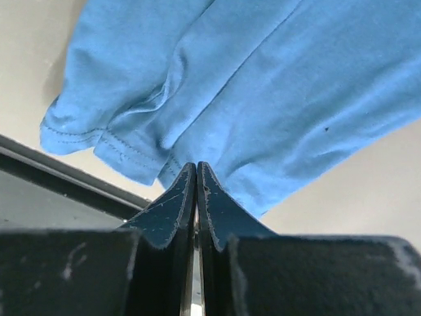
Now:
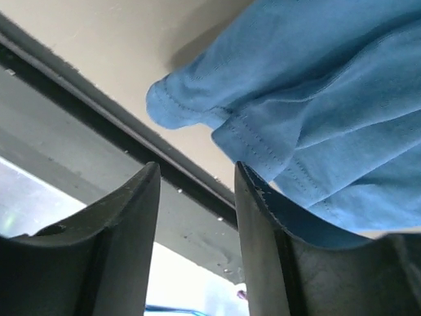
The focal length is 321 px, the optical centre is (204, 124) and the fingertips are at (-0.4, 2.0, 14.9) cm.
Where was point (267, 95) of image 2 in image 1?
[127, 110]
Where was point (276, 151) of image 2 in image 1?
[146, 152]
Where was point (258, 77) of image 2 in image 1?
[106, 96]
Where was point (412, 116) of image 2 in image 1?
[223, 93]
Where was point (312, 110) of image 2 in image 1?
[166, 113]
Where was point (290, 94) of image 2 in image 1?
[146, 105]
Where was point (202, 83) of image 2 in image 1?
[66, 111]
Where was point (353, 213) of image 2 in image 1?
[248, 194]
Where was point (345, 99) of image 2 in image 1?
[182, 98]
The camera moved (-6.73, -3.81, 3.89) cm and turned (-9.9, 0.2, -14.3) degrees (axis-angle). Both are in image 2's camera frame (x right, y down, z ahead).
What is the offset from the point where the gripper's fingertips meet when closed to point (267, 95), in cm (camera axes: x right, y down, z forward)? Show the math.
In image 1: (127, 110)
Lens distortion: small
With the camera's turn undone = (127, 110) rotated by (9.9, -0.2, 14.3) degrees = (137, 34)
Shift in x = 137 − 267 = -130 px
Pixels from centre = 137 − 204 = -67 px
Depth = (focal length × move right − pixels from centre × move ahead) ÷ shift = (321 × (-6.73) − (-67) × 3.89) ÷ (-130) = (-2160.33 − (-260.63)) ÷ (-130) = -1899.7 ÷ (-130) = 14.6 cm
Right of the camera = (x − centre x) × depth ÷ focal length = (267 − 204) × 14.6 ÷ 321 = 2.9 cm
Down from the camera = (y − centre y) × depth ÷ focal length = (95 − 124) × 14.6 ÷ 321 = -1.3 cm
From the fingertips = (right, down, depth) − fingertips = (2.9, -1.3, 14.6) − (-0.4, 2.0, 14.9) = (3.3, -3.3, -0.3) cm
Between the fingers? no
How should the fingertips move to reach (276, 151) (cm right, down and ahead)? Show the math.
In image 1: (146, 152)
Lens distortion: small
With the camera's turn undone = (146, 152) rotated by (9.9, -0.2, 14.3) degrees = (146, 82)
Shift in x = 146 − 276 = -130 px
Pixels from centre = 146 − 204 = -58 px
Depth = (focal length × move right − pixels from centre × move ahead) ÷ shift = (321 × (-6.73) − (-58) × 3.89) ÷ (-130) = (-2160.33 − (-225.62)) ÷ (-130) = -1934.71 ÷ (-130) = 14.9 cm
Right of the camera = (x − centre x) × depth ÷ focal length = (276 − 204) × 14.9 ÷ 321 = 3.3 cm
Down from the camera = (y − centre y) × depth ÷ focal length = (151 − 124) × 14.9 ÷ 321 = 1.3 cm
From the fingertips = (right, down, depth) − fingertips = (3.3, 1.3, 14.9) − (-0.4, 2.0, 14.9) = (3.7, -0.7, 0.0) cm
Between the fingers? maybe
